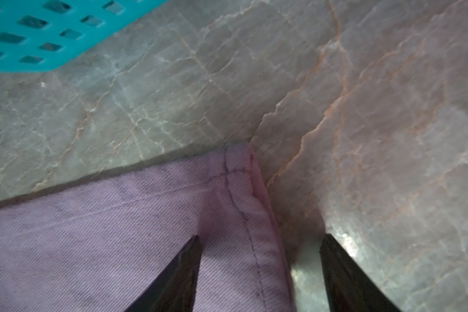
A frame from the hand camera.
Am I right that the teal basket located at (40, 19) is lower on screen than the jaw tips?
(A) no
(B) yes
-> (A)
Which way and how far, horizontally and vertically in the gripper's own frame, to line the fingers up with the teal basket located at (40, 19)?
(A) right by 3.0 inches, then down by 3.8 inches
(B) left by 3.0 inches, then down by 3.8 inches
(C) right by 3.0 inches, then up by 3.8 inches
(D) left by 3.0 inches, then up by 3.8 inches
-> (D)
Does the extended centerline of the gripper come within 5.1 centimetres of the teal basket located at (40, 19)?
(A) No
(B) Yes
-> (A)
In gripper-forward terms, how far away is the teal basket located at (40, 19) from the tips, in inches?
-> 0.5 inches
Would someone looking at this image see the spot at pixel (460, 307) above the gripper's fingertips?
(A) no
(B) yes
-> (A)
